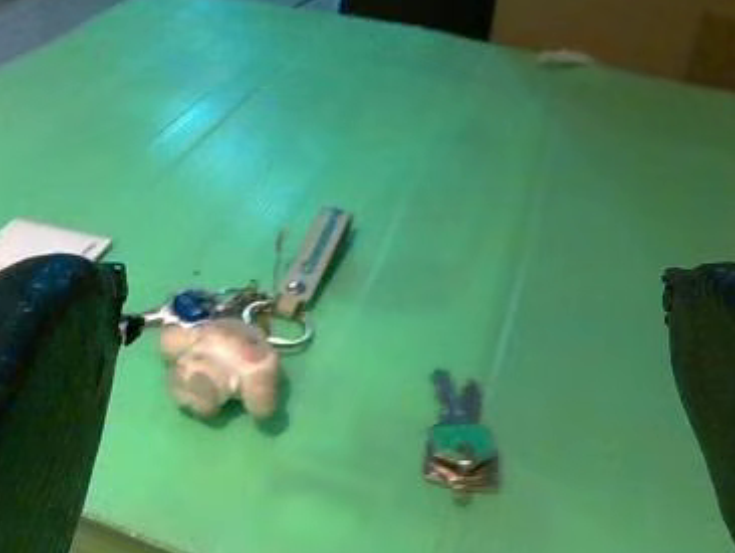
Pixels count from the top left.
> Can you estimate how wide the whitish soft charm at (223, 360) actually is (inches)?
1.5 inches
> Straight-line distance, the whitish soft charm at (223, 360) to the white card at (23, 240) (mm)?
136 millimeters
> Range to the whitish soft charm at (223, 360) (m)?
0.285 meters
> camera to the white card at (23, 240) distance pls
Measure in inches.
14.4 inches
